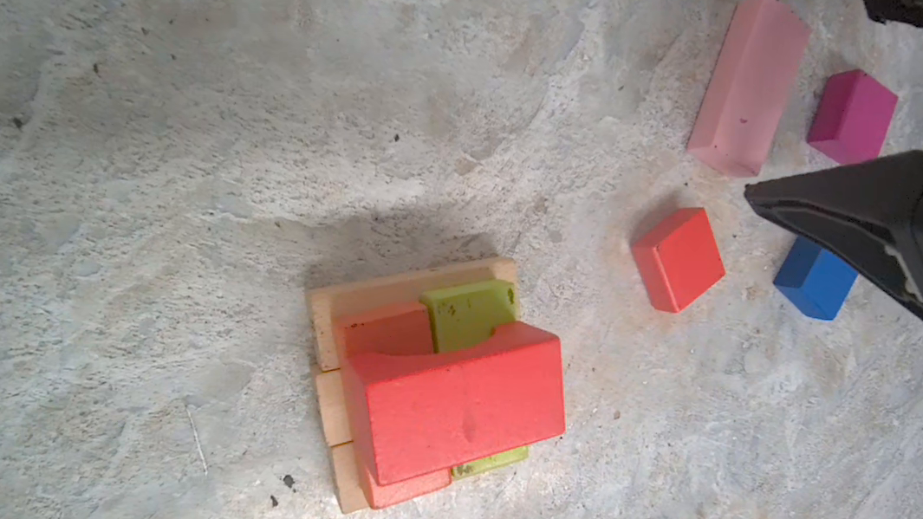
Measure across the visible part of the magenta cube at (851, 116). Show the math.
True size ≈ 3.5 cm
Opposite edges: (819, 105), (887, 130)
Size in the image = sqrt((887 - 819)^2 + (130 - 105)^2) = 72 px
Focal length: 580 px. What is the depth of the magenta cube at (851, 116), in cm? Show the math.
Distance = focal length * true size / size in the image = 580 * 3.5 / 72 = 28.2 cm
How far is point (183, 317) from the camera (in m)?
0.19
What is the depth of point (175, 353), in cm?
18.7
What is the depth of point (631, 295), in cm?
25.2
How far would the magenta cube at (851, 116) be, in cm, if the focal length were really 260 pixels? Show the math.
Distance = focal length * true size / size in the image = 260 * 3.5 / 72 = 12.6 cm
